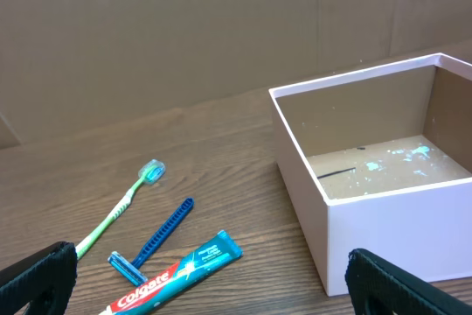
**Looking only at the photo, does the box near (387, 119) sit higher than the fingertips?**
Yes.

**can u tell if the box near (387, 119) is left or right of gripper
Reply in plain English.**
Right.

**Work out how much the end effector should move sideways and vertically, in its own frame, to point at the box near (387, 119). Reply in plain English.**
The gripper should go 21.4 centimeters to the right and 3.6 centimeters down.

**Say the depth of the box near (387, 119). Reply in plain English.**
The depth is 34.1 centimeters.

